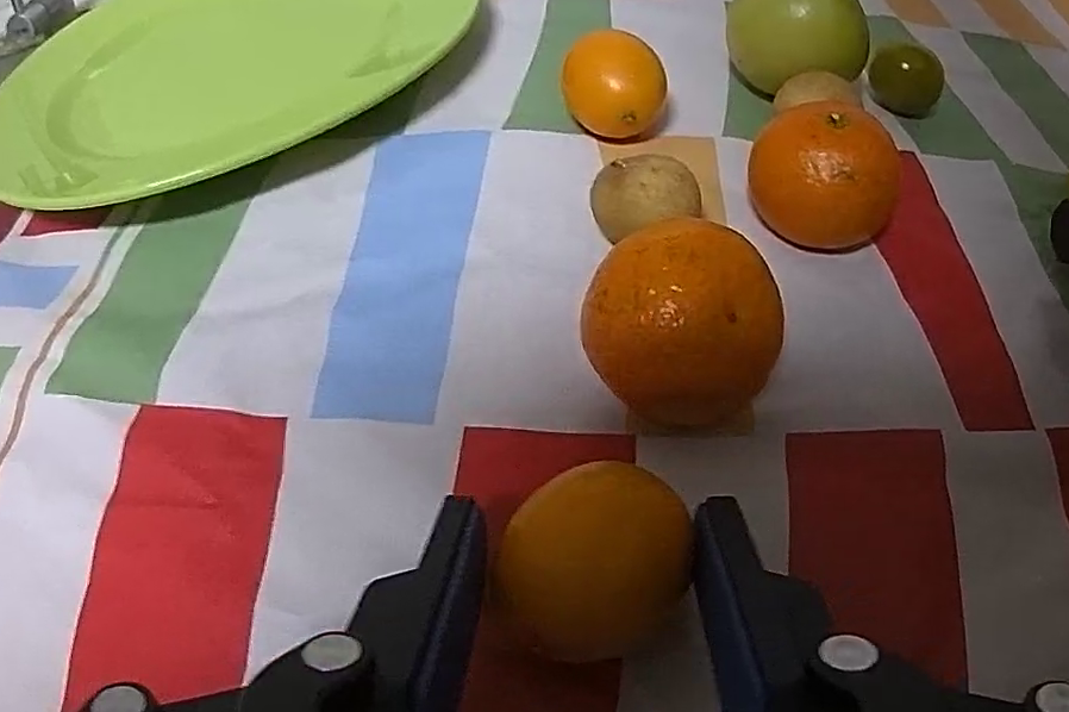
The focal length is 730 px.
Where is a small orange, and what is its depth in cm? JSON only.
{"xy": [612, 77], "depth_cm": 20.7}
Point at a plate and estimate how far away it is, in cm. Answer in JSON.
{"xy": [223, 61], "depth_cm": 25.9}
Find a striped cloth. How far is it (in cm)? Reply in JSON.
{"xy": [143, 443], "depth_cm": 14.6}
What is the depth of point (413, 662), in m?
0.079
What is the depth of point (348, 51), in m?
0.253
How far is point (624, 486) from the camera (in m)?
0.114
